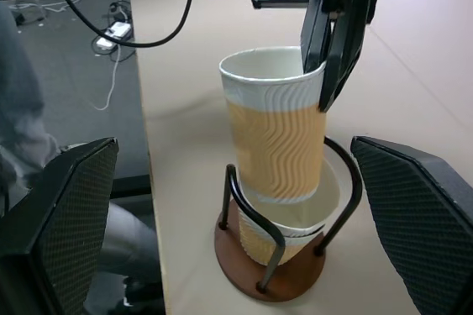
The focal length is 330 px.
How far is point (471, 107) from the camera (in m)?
0.435
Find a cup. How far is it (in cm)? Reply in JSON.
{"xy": [277, 122], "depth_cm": 18.6}
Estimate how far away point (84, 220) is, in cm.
7.5
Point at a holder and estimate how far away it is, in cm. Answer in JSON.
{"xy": [296, 276], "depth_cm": 29.2}
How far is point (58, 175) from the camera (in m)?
0.073
